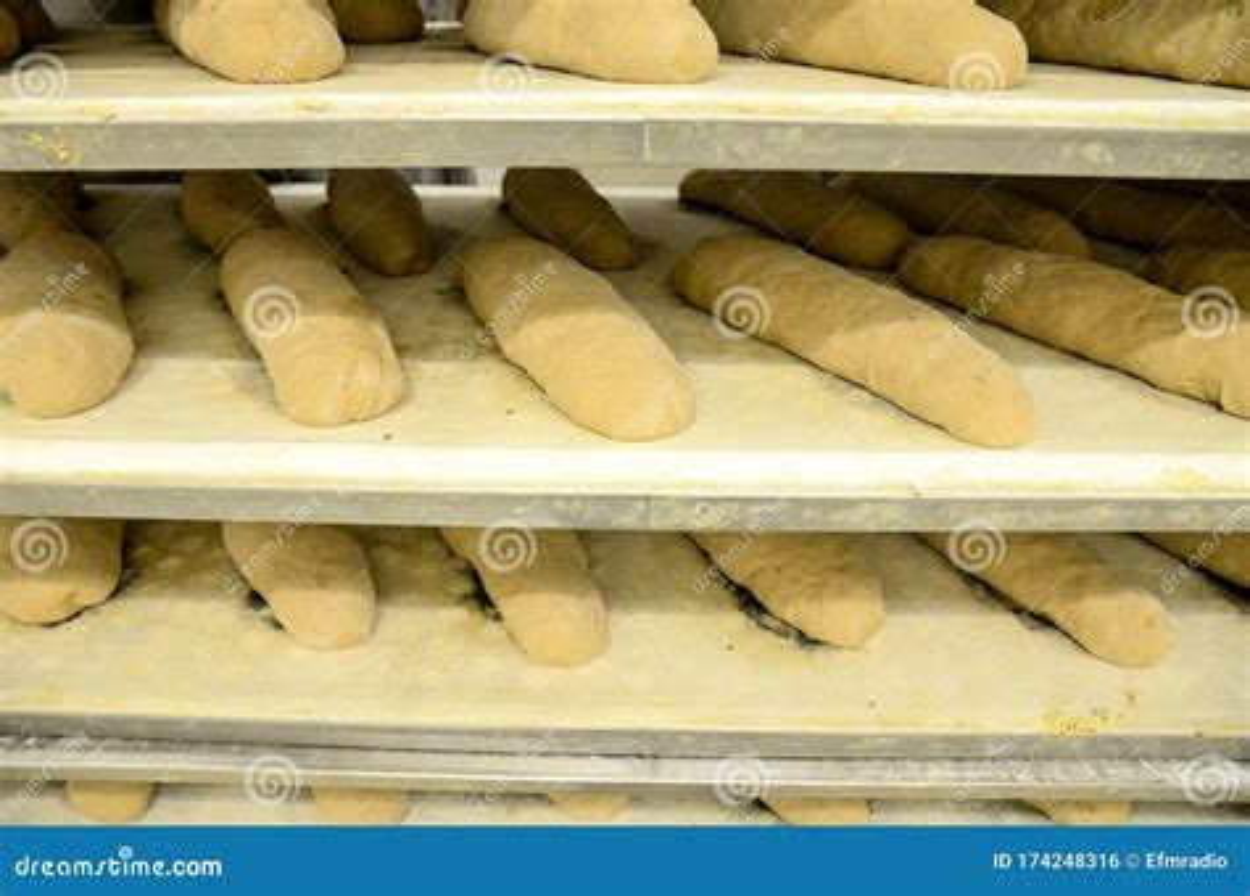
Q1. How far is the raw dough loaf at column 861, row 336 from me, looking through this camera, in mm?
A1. 1064 millimetres.

